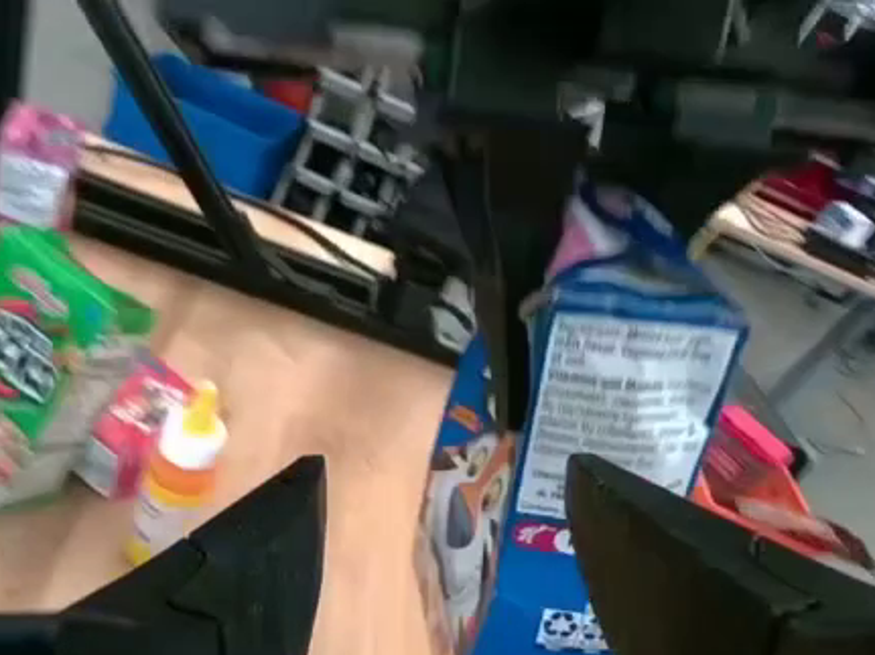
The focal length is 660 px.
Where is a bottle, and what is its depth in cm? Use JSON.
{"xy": [177, 485], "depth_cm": 29.6}
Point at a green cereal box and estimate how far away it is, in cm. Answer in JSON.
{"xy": [33, 361], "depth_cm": 30.5}
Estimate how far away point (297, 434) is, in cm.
46.0
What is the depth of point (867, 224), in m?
2.38
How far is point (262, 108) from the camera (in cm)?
230.1
